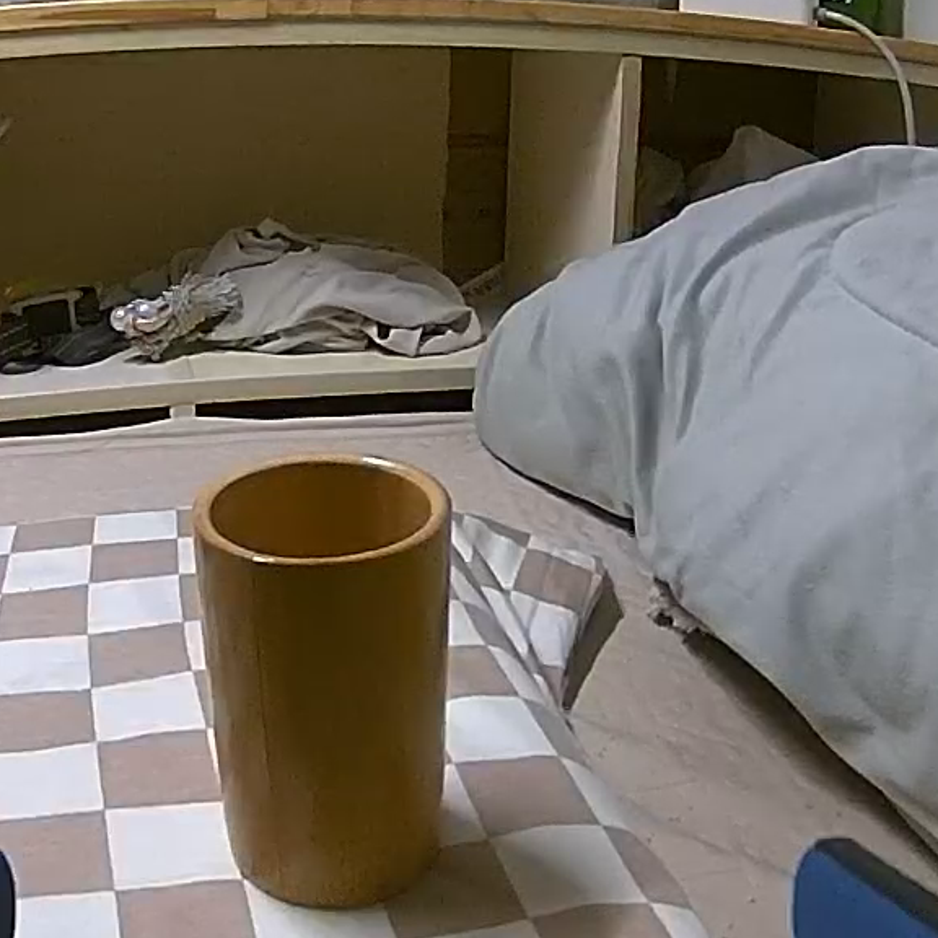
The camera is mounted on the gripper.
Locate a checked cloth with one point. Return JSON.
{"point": [61, 722]}

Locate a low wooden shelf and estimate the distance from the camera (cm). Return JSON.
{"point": [61, 30], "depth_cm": 74.7}

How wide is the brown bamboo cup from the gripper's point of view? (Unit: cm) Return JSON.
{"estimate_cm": 6.9}

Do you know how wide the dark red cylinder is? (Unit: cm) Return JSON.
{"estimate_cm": null}

